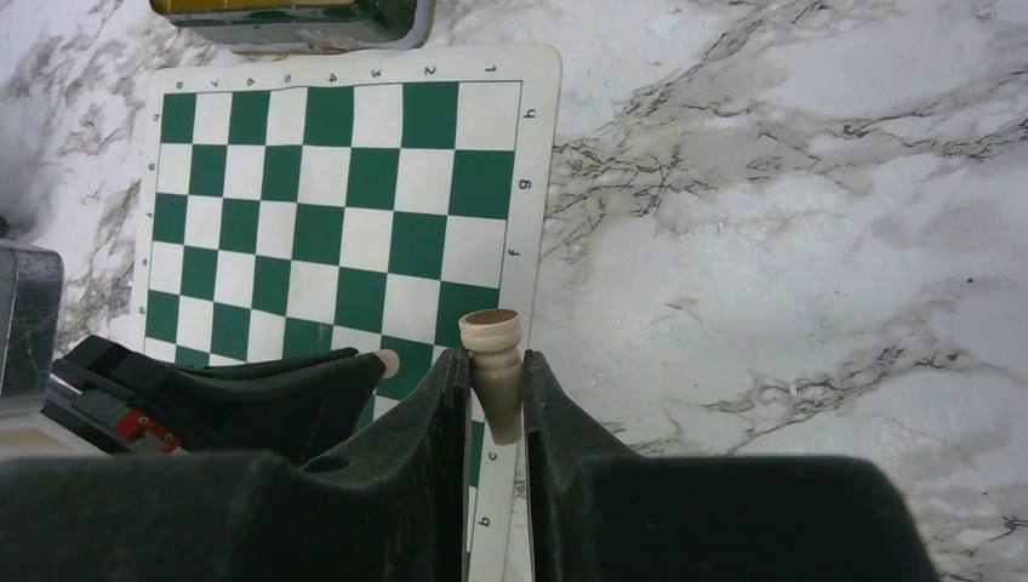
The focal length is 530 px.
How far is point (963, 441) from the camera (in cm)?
20.8
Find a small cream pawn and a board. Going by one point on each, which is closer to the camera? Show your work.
Small cream pawn: pixel (490, 327), depth ≈ 14.1 cm
Board: pixel (348, 170), depth ≈ 32.6 cm
Comparison: 14.1 < 32.6
Answer: small cream pawn
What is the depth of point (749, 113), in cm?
23.8
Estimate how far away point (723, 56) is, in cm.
24.3
